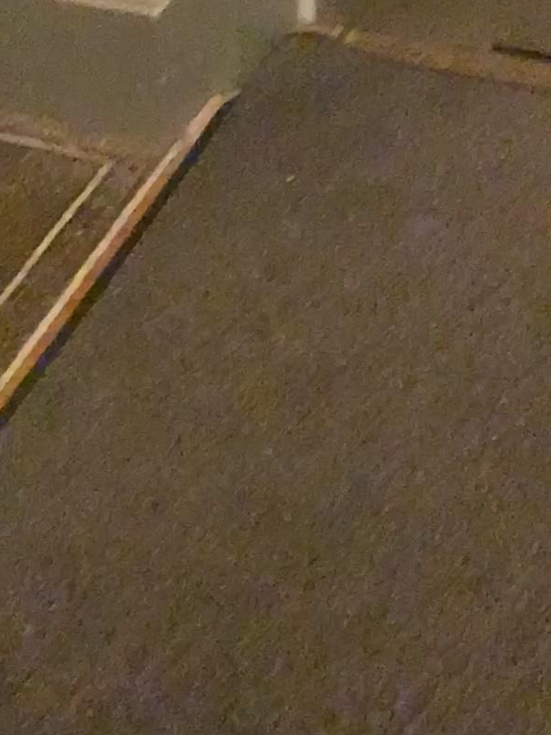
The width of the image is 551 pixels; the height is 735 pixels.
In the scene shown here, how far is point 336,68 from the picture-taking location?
2946mm

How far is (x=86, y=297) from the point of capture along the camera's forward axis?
7.91 feet

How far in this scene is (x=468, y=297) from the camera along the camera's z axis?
7.90ft

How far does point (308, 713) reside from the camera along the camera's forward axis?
181 cm

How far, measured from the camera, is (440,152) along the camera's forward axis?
273 centimetres

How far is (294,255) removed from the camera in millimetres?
2491

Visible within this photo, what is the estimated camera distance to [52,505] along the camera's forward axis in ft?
6.77

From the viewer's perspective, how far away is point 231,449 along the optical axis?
7.05 ft

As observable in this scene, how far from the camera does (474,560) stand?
2.00 metres
